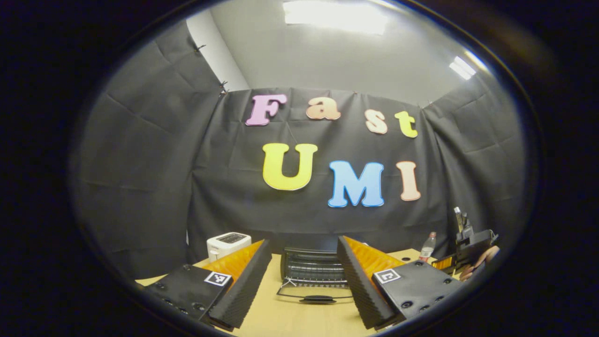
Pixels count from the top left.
Relative to the camera, the point at <350, 168> sits at a depth of 925mm.
Measured from the camera, the point at <243, 88> is 2258mm away.
From the camera, the point at <214, 93> is more distant than the point at <296, 282> by 632mm.
The range from the camera to the point at <346, 112> is 1079mm.
